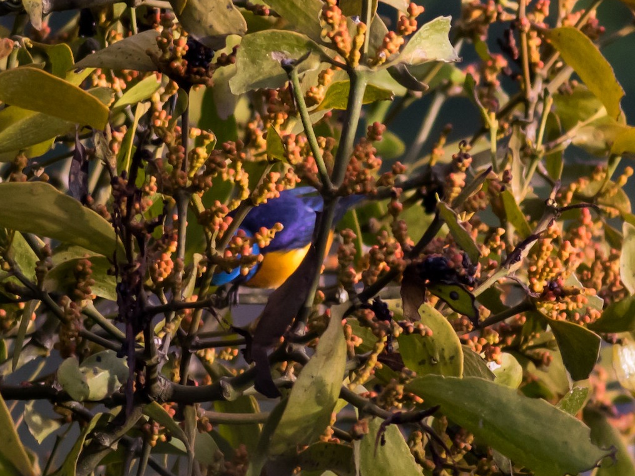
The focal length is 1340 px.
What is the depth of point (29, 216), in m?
0.704
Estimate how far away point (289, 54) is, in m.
0.733
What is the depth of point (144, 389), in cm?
75.2
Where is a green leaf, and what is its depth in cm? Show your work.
Location: (512, 425)
Edge pixels: (415, 379), (597, 462)
Span in the image = √((597 - 415)² + (462 - 379)²) = 200 px
Real span ≈ 10.4 cm
Distance from the camera = focal length × real span / span in the image = 1340 × 10.4 / 200 = 69.7 cm
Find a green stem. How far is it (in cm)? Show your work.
Location: (335, 180)
Edge pixels: (297, 326), (360, 72)
Span in the image = √((360 - 297)² + (326 - 72)²) = 262 px
Real span ≈ 13.9 cm
Distance from the camera = focal length × real span / span in the image = 1340 × 13.9 / 262 = 71.1 cm
